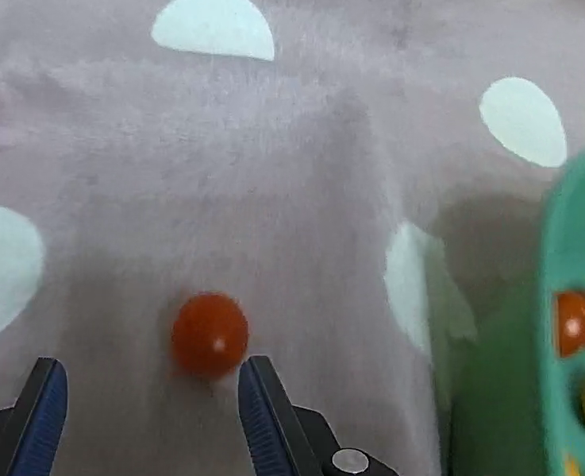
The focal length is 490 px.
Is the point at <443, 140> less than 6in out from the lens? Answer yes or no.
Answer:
no
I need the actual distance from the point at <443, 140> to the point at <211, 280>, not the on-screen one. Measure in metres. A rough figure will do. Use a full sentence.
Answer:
The Euclidean distance from the point at <443, 140> to the point at <211, 280> measures 0.16m.
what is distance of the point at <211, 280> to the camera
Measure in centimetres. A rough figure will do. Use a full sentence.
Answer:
In camera coordinates, the point at <211, 280> has a depth of 18cm.
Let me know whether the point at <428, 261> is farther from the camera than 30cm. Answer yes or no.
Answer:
no
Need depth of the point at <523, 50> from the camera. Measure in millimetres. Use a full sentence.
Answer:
In camera coordinates, the point at <523, 50> has a depth of 294mm.
